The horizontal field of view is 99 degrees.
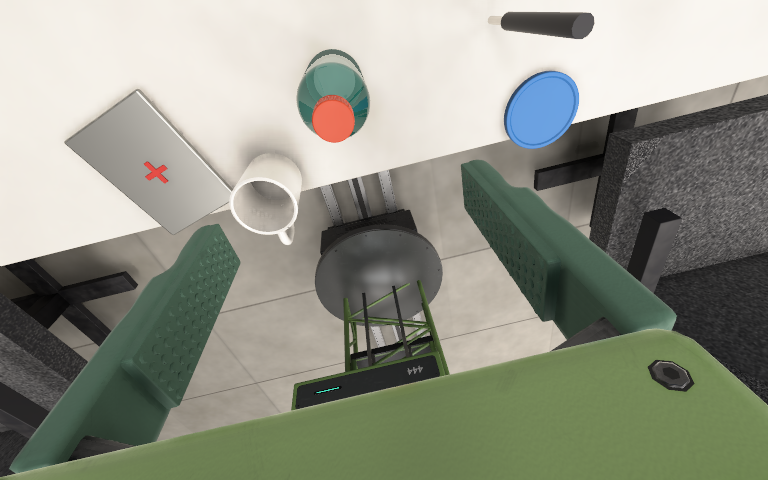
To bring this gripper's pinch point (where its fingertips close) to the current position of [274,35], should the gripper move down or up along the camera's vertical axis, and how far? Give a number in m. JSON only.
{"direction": "up", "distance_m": 0.214}

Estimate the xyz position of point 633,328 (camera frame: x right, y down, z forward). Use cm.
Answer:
(4.5, 1.6, 6.0)

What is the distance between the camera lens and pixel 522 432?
39mm

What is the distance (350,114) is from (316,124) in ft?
0.09

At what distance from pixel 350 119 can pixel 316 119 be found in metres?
0.03

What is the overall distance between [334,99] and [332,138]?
0.03 metres

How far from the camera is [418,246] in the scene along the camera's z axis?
118.4 centimetres

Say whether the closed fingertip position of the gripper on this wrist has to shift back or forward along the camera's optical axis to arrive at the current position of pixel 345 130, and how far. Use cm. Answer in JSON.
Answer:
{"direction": "forward", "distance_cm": 10.7}

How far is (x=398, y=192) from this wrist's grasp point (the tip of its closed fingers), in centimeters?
121.4

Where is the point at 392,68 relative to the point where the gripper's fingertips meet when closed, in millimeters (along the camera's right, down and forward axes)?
(27, -194, 249)

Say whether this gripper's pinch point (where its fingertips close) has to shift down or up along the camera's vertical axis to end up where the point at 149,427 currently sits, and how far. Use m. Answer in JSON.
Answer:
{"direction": "down", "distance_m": 0.060}

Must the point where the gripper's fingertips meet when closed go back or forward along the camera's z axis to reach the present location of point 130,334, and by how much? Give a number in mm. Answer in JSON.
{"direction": "back", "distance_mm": 56}

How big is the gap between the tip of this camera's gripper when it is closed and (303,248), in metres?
1.34

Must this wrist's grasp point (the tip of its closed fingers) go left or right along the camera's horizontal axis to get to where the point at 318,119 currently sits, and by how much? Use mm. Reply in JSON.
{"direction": "left", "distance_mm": 32}

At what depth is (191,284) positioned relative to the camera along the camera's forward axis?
0.369ft

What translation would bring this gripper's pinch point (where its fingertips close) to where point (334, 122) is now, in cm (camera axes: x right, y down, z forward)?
(-2.0, -7.8, 10.3)

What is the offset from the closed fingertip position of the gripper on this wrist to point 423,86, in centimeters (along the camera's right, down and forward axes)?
(6.6, -18.0, 26.5)

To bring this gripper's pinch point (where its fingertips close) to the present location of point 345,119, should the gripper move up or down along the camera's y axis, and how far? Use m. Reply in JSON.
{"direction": "up", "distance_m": 0.080}

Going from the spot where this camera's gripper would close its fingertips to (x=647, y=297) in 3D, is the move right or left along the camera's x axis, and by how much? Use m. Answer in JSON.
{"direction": "right", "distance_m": 0.069}

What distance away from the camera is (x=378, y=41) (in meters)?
0.38
